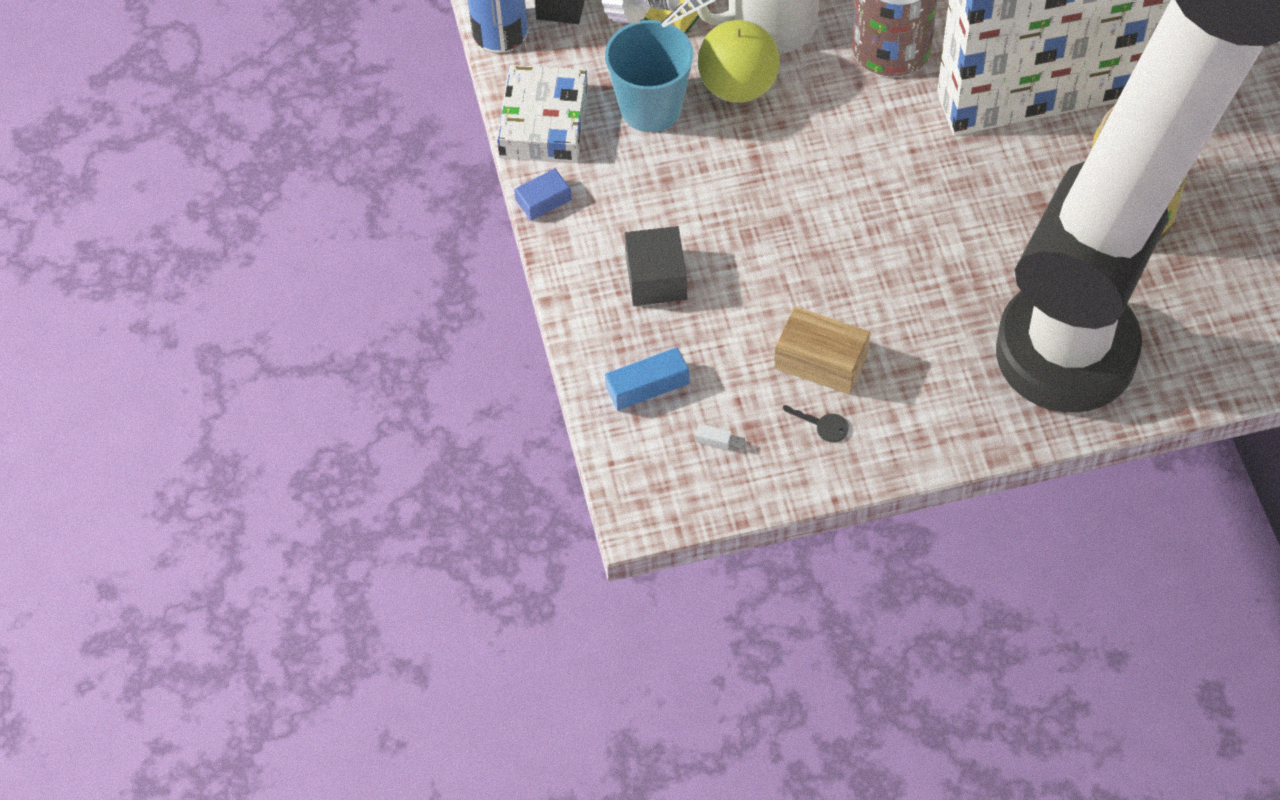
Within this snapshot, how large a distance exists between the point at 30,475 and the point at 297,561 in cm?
36.2

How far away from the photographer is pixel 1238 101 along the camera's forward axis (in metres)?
2.187

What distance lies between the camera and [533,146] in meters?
2.153

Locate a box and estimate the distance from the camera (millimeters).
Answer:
[542, 114], 2162 millimeters

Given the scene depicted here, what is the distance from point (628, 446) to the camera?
2.011m

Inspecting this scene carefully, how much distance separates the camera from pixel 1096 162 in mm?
1792

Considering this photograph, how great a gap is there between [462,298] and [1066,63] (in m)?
1.143

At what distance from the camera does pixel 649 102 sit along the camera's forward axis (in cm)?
213.4

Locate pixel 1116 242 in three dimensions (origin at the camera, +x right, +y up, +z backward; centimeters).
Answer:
(36.6, 12.1, -183.9)

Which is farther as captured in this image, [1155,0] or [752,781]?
[752,781]

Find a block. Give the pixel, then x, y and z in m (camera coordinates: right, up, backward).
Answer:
(542, 194), at (-0.087, 0.183, -2.126)

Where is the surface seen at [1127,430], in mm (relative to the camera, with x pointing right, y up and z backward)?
(409, -26, -2007)

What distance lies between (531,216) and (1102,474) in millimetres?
1059

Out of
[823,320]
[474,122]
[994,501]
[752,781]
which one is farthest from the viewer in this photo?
[474,122]

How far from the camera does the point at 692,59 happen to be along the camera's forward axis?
212.9cm

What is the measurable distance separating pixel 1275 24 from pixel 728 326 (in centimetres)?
64.6

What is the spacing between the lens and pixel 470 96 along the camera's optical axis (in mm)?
3248

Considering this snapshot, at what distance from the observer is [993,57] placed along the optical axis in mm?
2089

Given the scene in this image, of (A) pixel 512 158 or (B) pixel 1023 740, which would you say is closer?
(A) pixel 512 158
